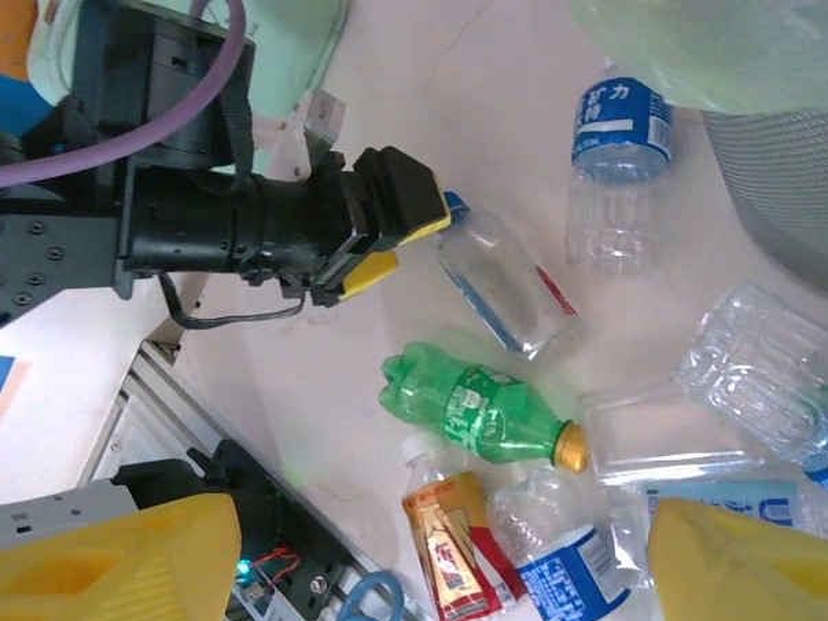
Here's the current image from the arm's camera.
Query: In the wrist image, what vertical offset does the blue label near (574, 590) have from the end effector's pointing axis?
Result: 197 mm down
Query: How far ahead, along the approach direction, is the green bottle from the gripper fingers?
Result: about 222 mm
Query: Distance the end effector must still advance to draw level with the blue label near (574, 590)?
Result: about 138 mm
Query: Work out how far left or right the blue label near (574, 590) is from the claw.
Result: 76 mm to the right
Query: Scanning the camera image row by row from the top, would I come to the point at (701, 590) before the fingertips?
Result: no
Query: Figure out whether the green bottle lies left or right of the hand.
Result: right
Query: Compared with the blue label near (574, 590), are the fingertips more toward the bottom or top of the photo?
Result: top
